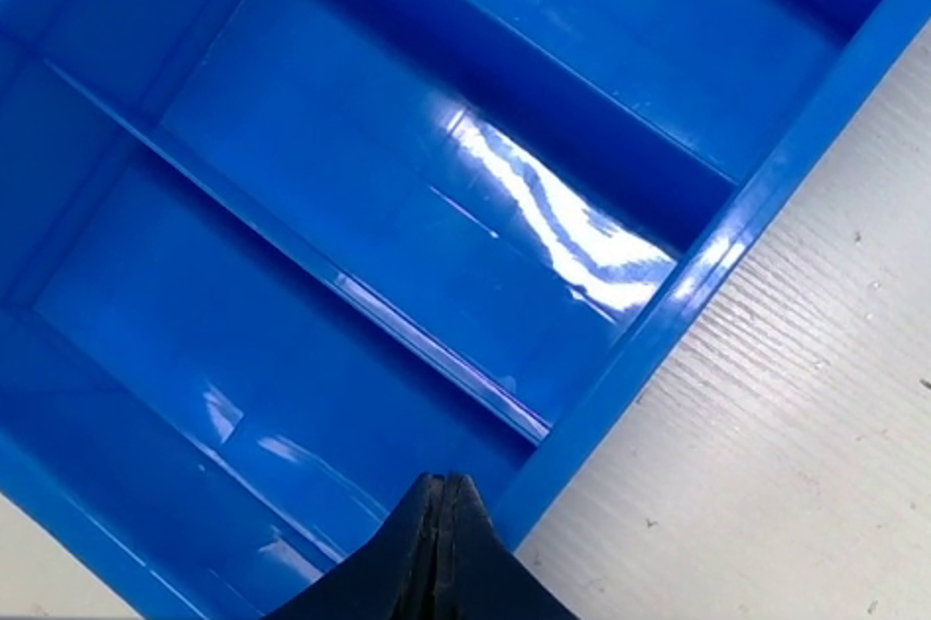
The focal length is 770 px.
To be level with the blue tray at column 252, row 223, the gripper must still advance 9cm.
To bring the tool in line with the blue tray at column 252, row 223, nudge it left.
